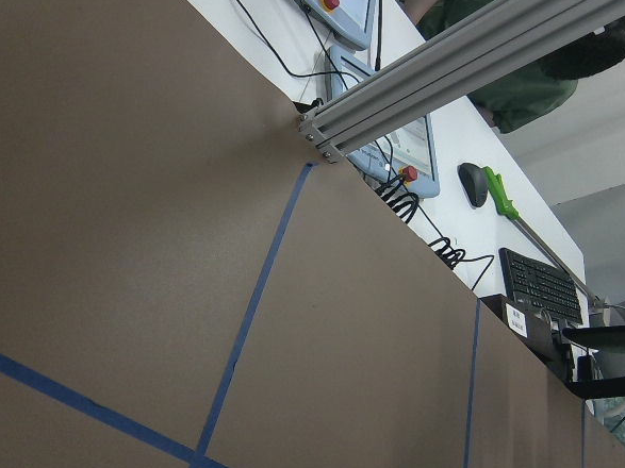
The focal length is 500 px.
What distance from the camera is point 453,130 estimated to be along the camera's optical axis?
1186 millimetres

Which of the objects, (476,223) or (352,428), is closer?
(352,428)

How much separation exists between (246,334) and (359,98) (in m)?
0.28

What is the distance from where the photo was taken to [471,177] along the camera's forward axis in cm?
112.9

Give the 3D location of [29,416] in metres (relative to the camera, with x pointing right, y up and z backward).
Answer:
(-0.185, -0.119, -0.321)

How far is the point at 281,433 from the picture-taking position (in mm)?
460

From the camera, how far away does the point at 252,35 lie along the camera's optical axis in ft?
2.48

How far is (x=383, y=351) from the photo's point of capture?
60.1 cm

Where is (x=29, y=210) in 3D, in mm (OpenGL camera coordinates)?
(-205, 17, -356)

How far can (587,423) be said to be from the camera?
998mm

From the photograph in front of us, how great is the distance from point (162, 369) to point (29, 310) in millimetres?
110

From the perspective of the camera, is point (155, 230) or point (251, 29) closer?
point (155, 230)

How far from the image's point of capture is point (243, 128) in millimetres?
534

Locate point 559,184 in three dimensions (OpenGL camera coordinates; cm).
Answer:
(114.5, 23.0, -230.6)

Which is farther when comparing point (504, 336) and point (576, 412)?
point (576, 412)

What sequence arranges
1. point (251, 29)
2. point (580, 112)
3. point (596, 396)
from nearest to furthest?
point (251, 29)
point (596, 396)
point (580, 112)

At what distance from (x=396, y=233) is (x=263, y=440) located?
0.35m

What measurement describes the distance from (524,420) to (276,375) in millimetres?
534

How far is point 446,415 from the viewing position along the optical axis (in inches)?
25.94

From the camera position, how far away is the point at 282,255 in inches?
20.61

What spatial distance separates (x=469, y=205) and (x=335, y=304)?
0.68m

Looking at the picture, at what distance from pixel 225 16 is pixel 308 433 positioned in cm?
58.1

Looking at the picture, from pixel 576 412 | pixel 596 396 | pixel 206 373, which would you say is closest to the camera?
pixel 206 373
